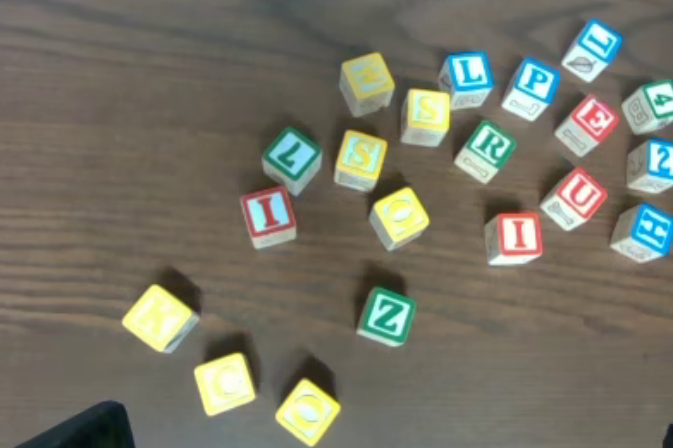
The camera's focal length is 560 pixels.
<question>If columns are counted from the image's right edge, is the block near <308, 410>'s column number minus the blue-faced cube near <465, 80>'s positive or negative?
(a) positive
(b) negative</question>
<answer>(a)</answer>
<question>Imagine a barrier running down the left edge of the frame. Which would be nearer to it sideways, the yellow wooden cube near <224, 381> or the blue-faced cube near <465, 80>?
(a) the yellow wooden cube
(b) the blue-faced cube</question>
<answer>(a)</answer>
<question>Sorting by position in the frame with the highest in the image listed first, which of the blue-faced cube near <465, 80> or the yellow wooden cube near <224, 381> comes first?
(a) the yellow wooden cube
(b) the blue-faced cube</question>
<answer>(b)</answer>
